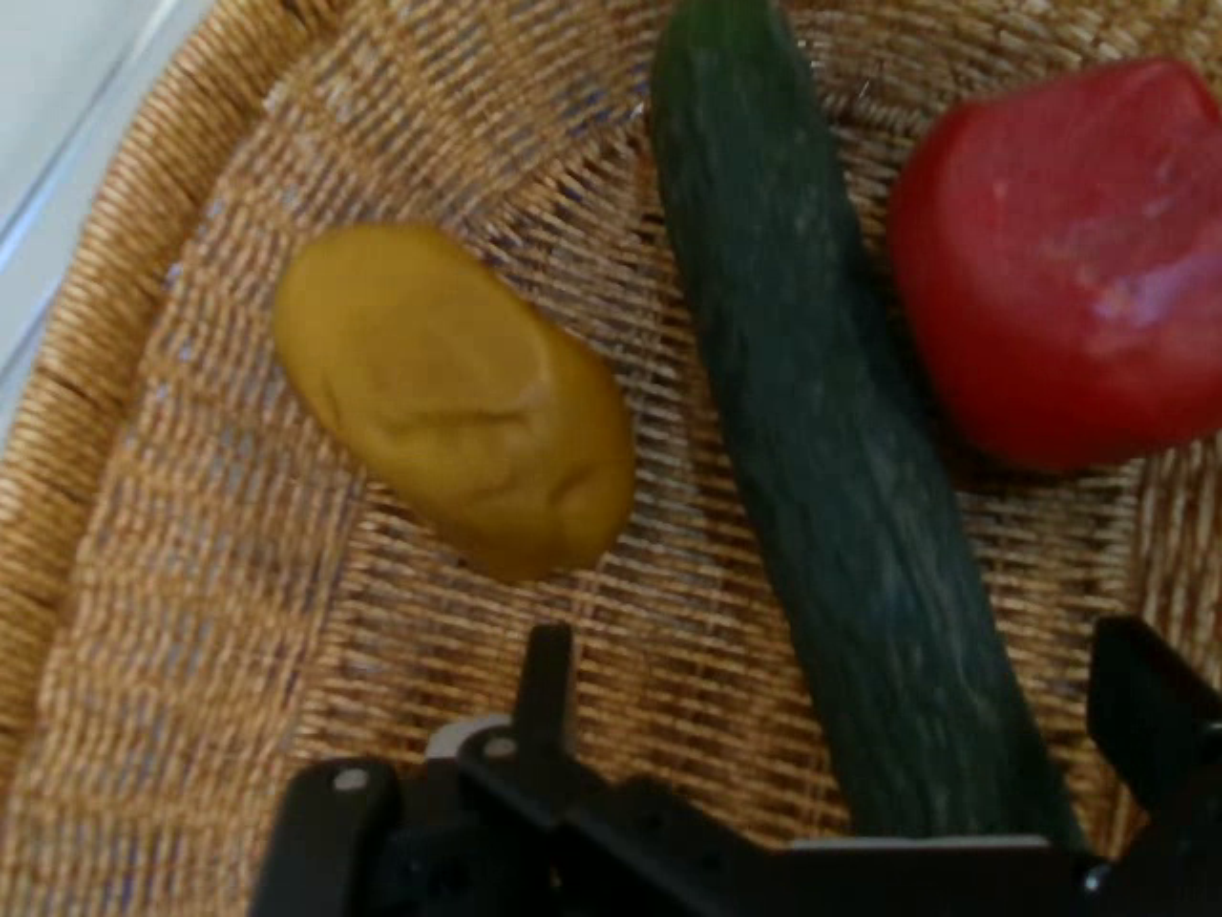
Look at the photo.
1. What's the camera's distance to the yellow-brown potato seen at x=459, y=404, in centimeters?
23 centimeters
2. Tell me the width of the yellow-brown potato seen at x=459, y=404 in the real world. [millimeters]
47 millimeters
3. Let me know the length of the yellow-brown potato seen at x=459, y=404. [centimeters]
9 centimeters
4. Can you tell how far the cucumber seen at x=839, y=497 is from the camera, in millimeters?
219 millimeters
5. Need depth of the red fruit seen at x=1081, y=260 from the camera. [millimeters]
200 millimeters
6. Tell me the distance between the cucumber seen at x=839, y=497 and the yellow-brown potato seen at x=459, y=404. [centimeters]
8 centimeters
